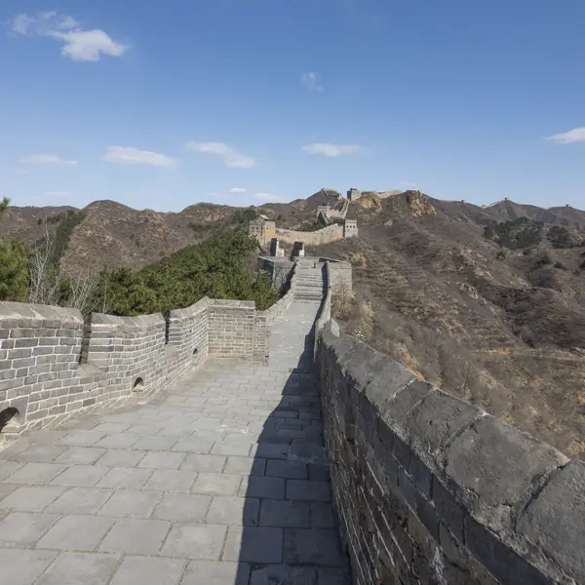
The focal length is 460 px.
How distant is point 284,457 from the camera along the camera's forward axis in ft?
15.7

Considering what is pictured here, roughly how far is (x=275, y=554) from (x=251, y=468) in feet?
4.65

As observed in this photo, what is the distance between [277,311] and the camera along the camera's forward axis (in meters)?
19.6

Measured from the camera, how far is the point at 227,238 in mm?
41250

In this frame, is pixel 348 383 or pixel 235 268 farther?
pixel 235 268

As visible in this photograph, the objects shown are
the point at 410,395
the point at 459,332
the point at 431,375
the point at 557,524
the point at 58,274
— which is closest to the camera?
the point at 557,524

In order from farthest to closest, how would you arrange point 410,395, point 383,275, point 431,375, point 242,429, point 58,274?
point 383,275 → point 431,375 → point 58,274 → point 242,429 → point 410,395

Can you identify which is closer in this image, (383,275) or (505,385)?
(505,385)

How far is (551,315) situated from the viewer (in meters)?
43.4

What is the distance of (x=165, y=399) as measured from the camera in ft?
24.7

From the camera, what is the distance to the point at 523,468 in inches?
49.0

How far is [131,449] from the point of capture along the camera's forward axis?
4.60m

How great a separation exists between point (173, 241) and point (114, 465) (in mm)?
61434

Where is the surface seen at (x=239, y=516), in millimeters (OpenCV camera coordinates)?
(-405, 1704, 3486)

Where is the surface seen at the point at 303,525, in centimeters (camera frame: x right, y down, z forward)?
(8, 175, 344)

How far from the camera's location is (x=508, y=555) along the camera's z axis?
3.75ft

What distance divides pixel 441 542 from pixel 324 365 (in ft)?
16.4

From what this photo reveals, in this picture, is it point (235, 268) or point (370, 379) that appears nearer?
point (370, 379)

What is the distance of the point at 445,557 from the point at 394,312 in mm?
37185

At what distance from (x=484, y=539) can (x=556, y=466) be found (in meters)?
0.28

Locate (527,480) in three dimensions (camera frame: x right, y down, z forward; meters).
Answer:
(0.62, 0.49, 1.21)

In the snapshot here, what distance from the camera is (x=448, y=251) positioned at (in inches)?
2253

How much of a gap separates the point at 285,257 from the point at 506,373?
69.8 feet
